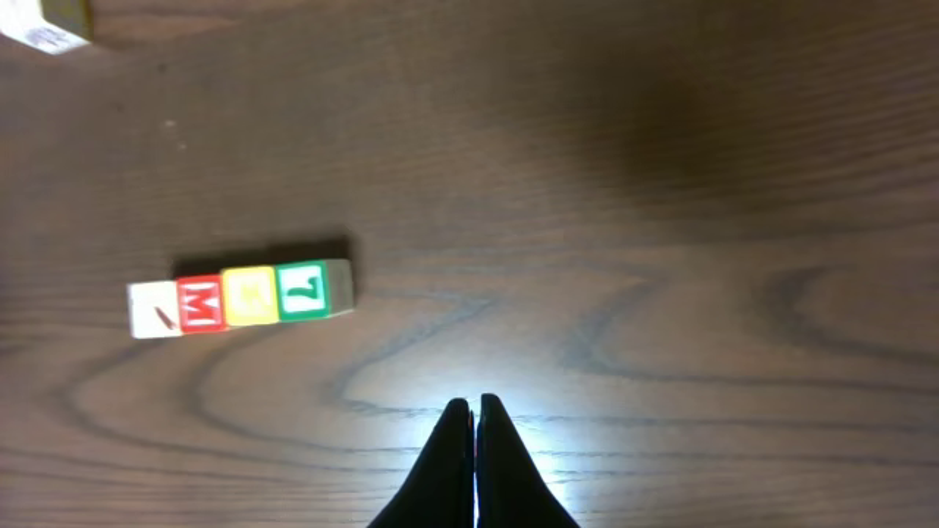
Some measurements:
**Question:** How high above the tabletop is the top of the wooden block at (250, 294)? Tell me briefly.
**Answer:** Its top is 3cm up.

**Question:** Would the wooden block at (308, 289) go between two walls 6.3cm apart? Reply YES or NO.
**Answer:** YES.

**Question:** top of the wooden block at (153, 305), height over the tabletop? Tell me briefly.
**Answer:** It reaches 3cm.

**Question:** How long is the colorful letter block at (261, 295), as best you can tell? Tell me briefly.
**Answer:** About 13cm, I think.

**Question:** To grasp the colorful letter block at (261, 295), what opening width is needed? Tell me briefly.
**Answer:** The colorful letter block at (261, 295): about 3cm.

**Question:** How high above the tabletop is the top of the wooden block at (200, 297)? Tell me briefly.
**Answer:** Its top is 3cm up.

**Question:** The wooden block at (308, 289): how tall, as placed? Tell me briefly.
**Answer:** I'd say 3cm.

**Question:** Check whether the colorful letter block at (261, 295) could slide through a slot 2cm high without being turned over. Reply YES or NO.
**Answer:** NO.

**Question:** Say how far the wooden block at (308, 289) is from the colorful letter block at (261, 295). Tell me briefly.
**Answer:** About 3cm.

